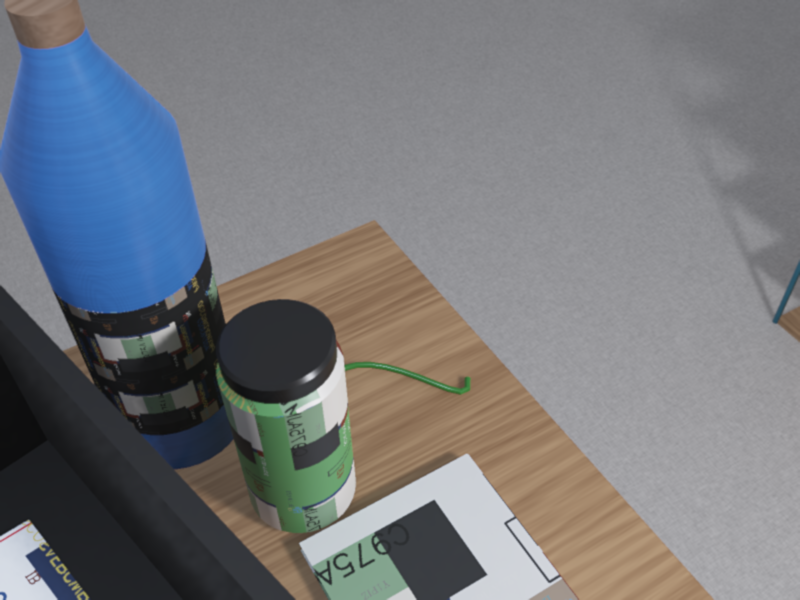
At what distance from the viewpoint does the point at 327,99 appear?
8.117 feet

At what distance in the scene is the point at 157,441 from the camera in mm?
557

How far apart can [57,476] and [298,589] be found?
0.594ft

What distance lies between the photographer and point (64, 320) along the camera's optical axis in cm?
192.3

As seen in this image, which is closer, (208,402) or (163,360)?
(163,360)

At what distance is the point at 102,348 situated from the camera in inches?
19.38

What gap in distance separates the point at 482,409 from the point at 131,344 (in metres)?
0.24

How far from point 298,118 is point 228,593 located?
2.14 meters

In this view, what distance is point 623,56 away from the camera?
259.9 cm

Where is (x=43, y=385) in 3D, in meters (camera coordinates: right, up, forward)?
(-0.186, -0.045, 0.460)

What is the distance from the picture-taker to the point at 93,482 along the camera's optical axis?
53.1 centimetres

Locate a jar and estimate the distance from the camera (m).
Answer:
(288, 412), 0.452 m

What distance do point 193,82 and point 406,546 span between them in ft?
7.34

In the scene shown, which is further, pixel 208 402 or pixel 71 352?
pixel 71 352

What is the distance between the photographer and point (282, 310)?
18.68 inches

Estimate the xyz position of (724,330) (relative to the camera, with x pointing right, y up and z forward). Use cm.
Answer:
(69.1, -6.5, 187.3)

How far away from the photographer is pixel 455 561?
20.62 inches

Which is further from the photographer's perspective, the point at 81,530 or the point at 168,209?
the point at 81,530
